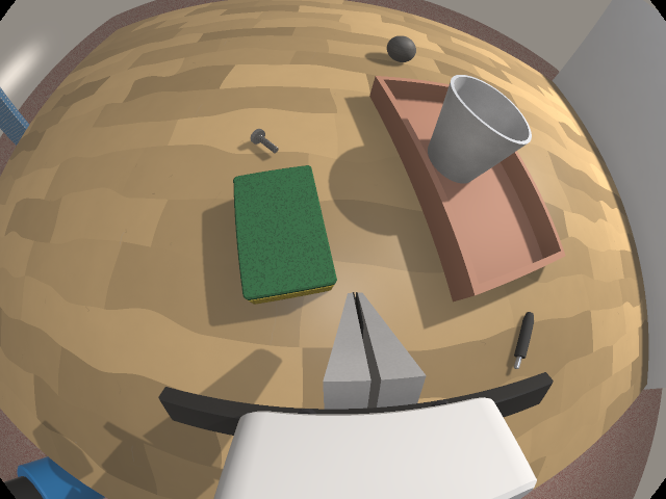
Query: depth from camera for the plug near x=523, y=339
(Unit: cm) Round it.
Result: 16 cm
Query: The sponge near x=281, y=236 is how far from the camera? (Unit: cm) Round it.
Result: 15 cm
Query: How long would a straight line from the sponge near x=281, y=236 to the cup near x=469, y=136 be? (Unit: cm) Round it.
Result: 15 cm
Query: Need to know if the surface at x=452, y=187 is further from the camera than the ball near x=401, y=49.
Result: Nope
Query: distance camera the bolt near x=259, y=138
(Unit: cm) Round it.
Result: 20 cm
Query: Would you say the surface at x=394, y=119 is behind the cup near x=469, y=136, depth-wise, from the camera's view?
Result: Yep
